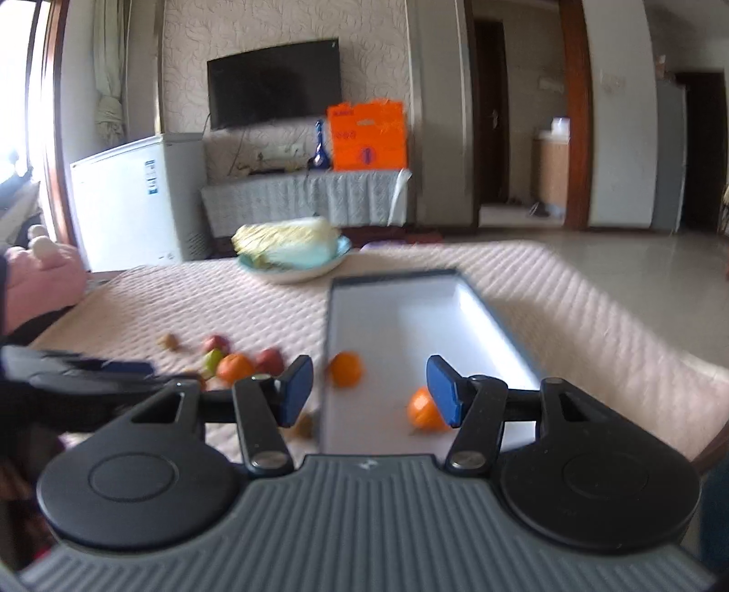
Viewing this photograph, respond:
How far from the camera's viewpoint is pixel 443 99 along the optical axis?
6.451 ft

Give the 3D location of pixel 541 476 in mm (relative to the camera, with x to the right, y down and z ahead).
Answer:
(30, 35, 47)

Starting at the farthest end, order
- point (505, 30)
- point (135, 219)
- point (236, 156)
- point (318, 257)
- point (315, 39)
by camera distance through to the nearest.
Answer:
point (505, 30)
point (236, 156)
point (315, 39)
point (135, 219)
point (318, 257)

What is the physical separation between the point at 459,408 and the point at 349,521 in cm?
5.5

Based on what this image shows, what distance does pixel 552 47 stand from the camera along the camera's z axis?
2.664 meters

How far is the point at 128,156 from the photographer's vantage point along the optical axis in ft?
4.867

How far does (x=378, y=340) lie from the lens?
372 millimetres

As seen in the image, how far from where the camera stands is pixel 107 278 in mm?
619

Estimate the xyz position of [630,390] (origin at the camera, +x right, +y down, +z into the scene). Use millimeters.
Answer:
(253, 107, 242)

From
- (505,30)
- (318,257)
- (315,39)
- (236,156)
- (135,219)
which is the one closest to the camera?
(318,257)

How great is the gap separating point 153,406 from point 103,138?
281.8 centimetres

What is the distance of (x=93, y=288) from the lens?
553 mm

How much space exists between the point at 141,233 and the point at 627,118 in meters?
3.631

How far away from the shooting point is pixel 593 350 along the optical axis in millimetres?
314

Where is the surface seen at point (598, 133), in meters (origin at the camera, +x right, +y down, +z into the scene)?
(1.774, -1.133, 1.999)

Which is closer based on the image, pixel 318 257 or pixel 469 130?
pixel 318 257

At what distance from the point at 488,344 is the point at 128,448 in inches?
13.52

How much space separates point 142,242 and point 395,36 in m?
2.073

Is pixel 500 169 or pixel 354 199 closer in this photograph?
pixel 354 199

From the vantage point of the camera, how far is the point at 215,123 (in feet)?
6.436

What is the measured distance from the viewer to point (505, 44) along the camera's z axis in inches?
106.91

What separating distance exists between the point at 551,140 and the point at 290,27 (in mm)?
2523

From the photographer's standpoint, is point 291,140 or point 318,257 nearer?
point 318,257
